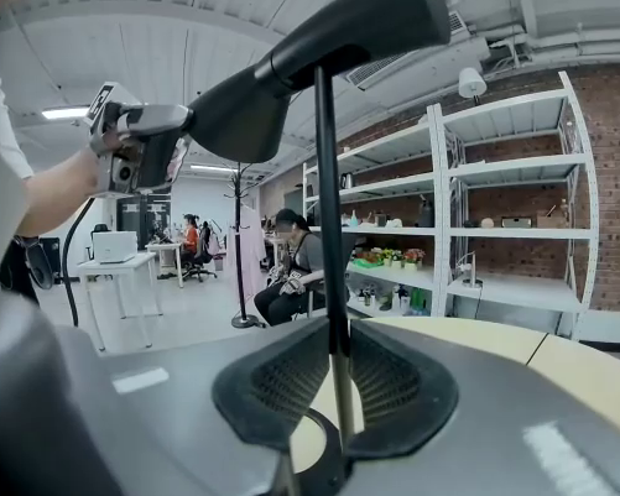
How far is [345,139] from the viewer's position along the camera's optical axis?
8.892 ft

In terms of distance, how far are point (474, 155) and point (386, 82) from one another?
44.56 inches

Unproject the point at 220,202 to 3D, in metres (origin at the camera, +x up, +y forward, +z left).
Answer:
(1.332, 5.403, 2.722)

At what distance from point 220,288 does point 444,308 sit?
3418 millimetres

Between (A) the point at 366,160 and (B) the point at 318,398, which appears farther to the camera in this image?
(A) the point at 366,160

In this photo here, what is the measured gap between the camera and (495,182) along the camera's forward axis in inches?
39.74

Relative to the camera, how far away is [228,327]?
204.5cm

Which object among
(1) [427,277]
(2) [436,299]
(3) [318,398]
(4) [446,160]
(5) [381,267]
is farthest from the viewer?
(5) [381,267]

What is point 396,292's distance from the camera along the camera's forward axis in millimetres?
1599

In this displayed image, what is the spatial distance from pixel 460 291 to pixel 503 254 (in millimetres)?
669

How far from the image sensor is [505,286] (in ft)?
2.797

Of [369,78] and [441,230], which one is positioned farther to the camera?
[369,78]

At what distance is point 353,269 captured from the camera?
185.7cm

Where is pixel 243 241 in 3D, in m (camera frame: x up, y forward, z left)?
(0.056, 1.882, 0.678)

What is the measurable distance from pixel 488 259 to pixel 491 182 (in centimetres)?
67.4

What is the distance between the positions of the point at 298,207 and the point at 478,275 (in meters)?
2.866

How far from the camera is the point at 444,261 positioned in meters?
1.051

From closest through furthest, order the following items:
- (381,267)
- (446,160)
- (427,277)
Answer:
(446,160) < (427,277) < (381,267)

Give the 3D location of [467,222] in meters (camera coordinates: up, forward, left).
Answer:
(0.152, 0.947, -1.012)

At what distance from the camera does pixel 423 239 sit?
67.87 inches

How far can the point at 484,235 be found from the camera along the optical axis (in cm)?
83.6

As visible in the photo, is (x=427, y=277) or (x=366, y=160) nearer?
(x=427, y=277)

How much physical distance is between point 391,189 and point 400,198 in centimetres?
38.3
